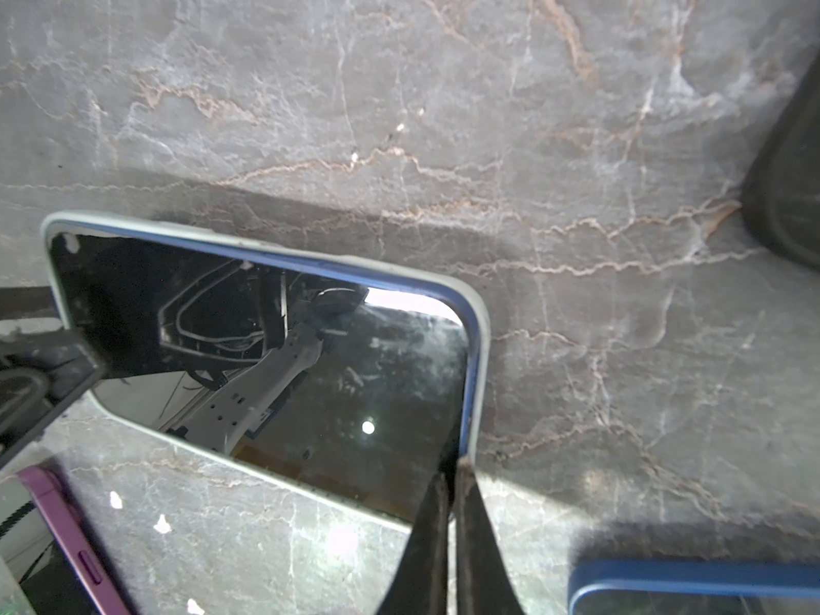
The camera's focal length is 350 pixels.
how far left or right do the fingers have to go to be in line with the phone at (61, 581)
left 19.2 cm
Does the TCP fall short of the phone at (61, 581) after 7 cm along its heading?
nope
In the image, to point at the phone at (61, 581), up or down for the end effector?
down
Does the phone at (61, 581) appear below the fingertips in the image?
yep
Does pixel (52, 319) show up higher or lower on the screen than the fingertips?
higher
